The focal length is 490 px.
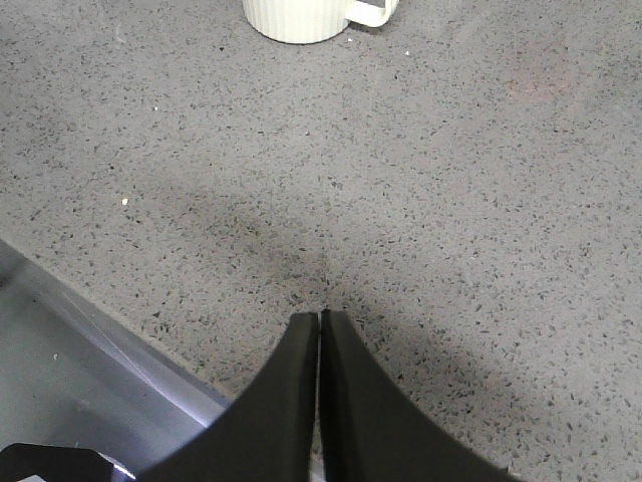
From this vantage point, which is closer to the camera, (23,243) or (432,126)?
(23,243)

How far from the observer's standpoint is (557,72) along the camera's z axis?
318 millimetres

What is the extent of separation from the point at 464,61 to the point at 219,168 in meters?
0.174

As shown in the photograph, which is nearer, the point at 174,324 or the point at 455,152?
the point at 174,324

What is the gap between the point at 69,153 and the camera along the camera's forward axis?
27.2cm

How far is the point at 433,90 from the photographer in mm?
306

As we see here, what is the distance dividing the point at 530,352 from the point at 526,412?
26 millimetres

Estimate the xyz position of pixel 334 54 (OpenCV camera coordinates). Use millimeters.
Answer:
(11, -112, 319)

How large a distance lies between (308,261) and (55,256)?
123mm

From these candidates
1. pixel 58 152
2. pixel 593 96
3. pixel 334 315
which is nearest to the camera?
pixel 334 315

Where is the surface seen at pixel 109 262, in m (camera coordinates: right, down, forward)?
(-0.101, 0.016, 0.240)

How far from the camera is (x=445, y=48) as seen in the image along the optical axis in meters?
0.326

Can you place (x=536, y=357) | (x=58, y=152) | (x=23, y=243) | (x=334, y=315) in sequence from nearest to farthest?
(x=334, y=315), (x=536, y=357), (x=23, y=243), (x=58, y=152)

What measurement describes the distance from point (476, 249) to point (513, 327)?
0.042 m

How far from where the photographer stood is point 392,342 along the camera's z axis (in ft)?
0.728

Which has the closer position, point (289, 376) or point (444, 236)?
point (289, 376)

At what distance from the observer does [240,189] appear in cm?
26.4

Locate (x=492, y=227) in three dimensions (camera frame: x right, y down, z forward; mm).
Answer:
(90, -1, 255)

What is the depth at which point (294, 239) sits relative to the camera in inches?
9.80

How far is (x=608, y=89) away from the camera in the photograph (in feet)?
1.022

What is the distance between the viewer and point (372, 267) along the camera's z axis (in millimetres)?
241

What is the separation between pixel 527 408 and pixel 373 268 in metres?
0.088
